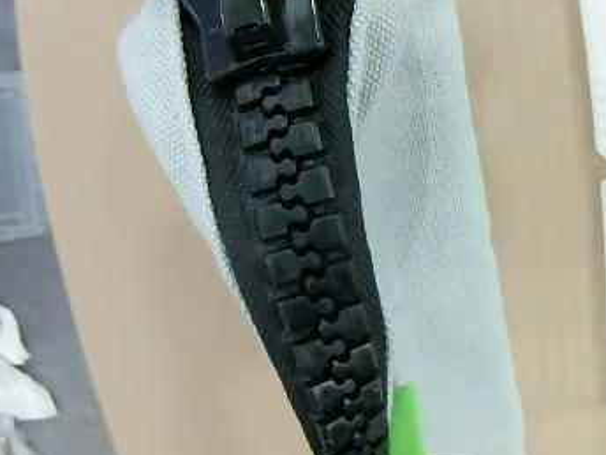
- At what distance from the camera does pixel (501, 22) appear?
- approx. 43.1 cm
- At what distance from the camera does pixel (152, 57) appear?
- approx. 11.7 cm
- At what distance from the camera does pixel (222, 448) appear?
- approx. 54.3 cm
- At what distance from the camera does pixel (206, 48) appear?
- approx. 10.8 cm
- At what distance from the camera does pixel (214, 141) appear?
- approx. 10.9 cm
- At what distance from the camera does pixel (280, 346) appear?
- approx. 11.0 cm
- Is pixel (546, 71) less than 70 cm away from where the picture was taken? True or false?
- true
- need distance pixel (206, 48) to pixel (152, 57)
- approx. 1.5 cm
